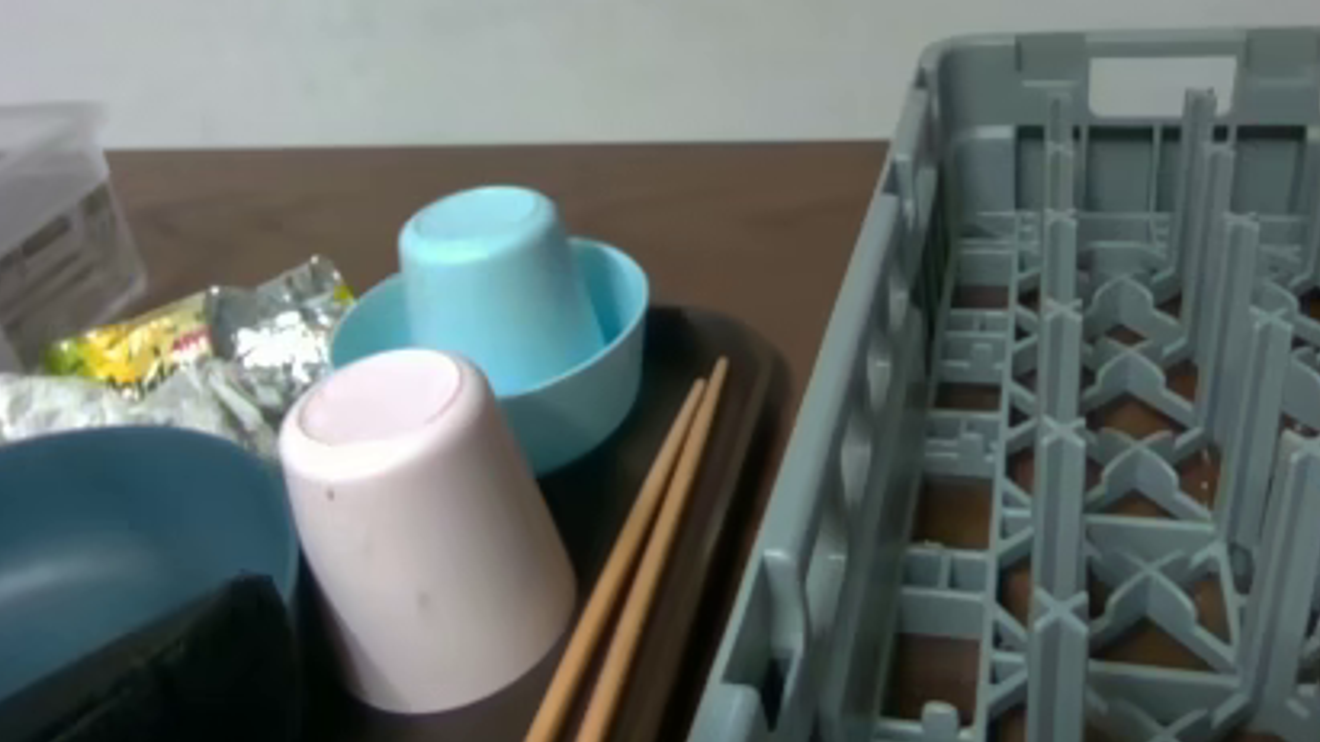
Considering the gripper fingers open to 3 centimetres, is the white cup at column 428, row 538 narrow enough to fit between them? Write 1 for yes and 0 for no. 0
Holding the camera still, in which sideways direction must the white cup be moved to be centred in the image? right
